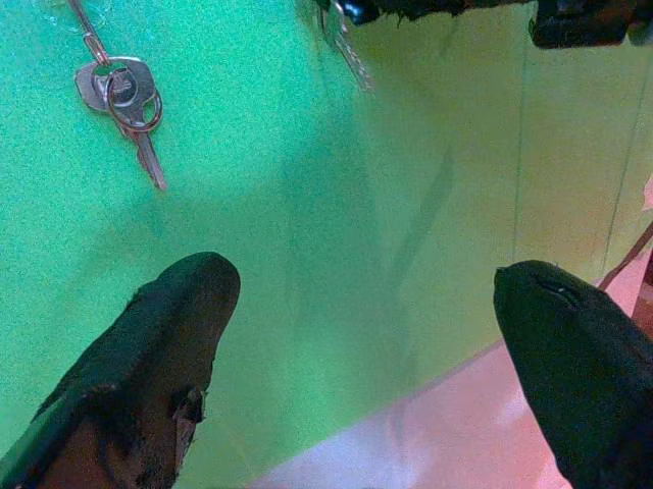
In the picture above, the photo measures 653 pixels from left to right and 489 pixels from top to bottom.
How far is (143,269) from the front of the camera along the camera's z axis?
18.8 cm

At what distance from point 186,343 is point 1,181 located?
0.129 metres

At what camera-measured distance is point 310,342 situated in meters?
0.260

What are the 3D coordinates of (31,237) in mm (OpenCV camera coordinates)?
(-118, -2, 163)

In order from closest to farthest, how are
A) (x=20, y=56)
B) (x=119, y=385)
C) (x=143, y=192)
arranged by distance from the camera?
(x=119, y=385), (x=20, y=56), (x=143, y=192)

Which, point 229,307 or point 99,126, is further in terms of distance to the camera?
point 99,126

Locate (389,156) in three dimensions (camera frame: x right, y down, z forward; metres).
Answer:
(0.031, -0.046, 0.221)

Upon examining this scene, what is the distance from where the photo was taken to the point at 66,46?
14.1cm

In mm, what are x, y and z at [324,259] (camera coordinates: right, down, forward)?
(-3, 9, 235)

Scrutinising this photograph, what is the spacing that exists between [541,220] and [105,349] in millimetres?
315

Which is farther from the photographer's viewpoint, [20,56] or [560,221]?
[560,221]

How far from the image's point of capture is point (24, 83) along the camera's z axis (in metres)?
0.141

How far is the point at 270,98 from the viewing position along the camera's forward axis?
0.181 m

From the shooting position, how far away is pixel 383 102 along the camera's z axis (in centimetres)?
20.4

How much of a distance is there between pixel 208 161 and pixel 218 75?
0.117ft

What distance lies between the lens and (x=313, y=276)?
0.237 m

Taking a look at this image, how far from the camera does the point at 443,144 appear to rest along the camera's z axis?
0.233 metres

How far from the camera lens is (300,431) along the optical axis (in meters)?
0.300

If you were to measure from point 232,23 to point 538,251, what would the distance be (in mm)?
277

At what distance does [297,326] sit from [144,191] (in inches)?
4.69

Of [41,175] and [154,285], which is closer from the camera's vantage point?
[154,285]

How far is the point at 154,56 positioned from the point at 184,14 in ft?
0.062

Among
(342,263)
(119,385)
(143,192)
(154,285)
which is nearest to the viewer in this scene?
(119,385)
